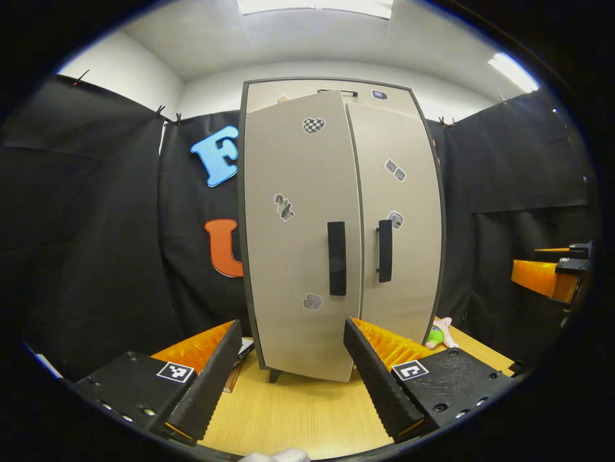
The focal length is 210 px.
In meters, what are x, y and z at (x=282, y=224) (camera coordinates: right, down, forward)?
(-0.052, -0.014, 0.419)

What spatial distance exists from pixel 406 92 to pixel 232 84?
1611 millimetres

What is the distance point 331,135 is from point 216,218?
790 millimetres

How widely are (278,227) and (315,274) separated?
13.3cm

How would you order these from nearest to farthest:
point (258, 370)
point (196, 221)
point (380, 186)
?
point (380, 186) → point (258, 370) → point (196, 221)

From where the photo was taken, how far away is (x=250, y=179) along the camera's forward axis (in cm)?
43.9

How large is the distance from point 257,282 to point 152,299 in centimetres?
71.2

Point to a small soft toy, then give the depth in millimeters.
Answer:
[439,332], 620 millimeters

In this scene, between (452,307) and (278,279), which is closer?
(278,279)

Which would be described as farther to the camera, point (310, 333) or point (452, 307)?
point (452, 307)

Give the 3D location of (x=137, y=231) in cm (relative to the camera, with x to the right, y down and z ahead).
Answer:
(-77.0, 0.2, 69.6)

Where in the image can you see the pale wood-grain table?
[298, 417]

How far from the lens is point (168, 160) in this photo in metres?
0.863

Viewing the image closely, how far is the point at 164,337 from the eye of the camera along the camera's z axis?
722mm

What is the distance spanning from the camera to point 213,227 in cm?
93.9

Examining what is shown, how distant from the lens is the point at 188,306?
36.24 inches

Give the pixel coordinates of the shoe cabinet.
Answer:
(337, 90)

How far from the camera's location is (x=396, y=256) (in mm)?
435

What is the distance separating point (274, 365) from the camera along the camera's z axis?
0.491 meters

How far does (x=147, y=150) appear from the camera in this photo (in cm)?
71.6
